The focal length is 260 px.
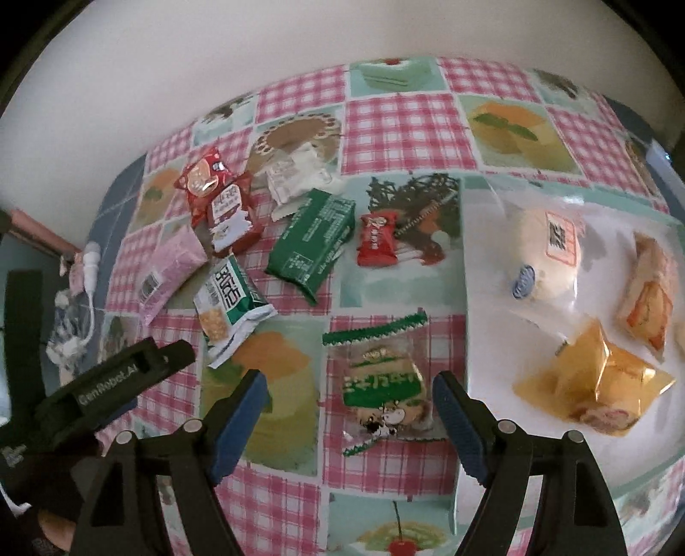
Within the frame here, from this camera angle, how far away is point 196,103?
321 millimetres

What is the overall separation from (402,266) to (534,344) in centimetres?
10.7

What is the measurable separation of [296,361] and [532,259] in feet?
0.539

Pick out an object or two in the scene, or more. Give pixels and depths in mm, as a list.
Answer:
- green-edged cracker packet (381, 381): 139 mm

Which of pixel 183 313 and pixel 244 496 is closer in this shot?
pixel 244 496

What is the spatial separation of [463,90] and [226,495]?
470 millimetres

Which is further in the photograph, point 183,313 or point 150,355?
point 183,313

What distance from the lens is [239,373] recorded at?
7.47 inches

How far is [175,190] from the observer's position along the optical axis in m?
0.292

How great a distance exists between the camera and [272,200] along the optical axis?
0.755 ft

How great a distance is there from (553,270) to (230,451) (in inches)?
6.64

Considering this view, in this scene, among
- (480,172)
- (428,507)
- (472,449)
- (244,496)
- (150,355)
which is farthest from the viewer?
(480,172)

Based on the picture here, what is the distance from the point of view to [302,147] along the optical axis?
23.5cm

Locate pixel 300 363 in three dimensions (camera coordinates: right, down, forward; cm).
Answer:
(-3.2, 4.4, 18.0)

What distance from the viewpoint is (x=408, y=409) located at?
0.435ft

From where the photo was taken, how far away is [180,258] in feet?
0.677

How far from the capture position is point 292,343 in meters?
0.185

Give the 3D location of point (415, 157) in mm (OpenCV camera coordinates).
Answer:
(61, -127, 202)
